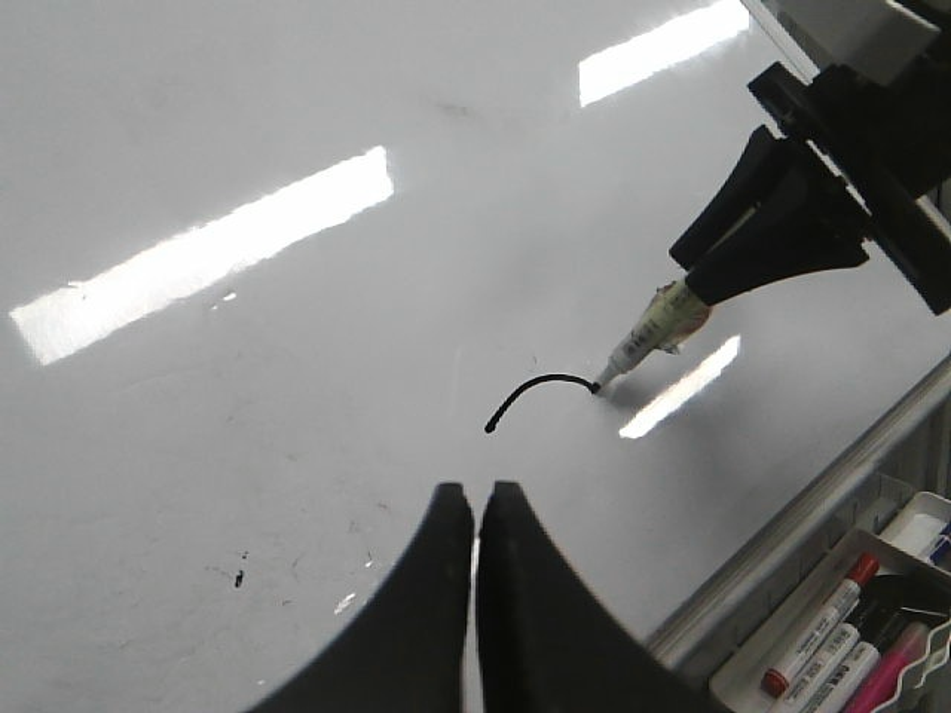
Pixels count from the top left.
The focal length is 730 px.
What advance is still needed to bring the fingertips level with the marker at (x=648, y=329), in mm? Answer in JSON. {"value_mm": 244}
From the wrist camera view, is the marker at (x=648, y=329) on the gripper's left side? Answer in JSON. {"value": false}
